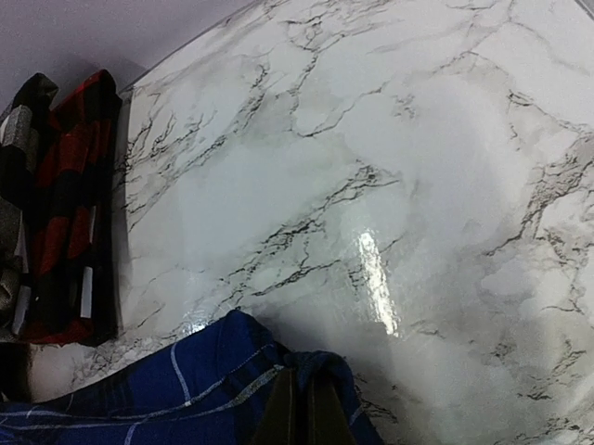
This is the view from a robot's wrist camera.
**Question:** Can you see the red-and-black shirt?
**Answer:** Yes.

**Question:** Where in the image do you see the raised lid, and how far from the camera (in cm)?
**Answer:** I'd need a view that shows the raised lid, and this one doesn't.

**Question:** In this image, is pixel (x=261, y=114) over 31 centimetres away from the camera?
**Answer:** No.

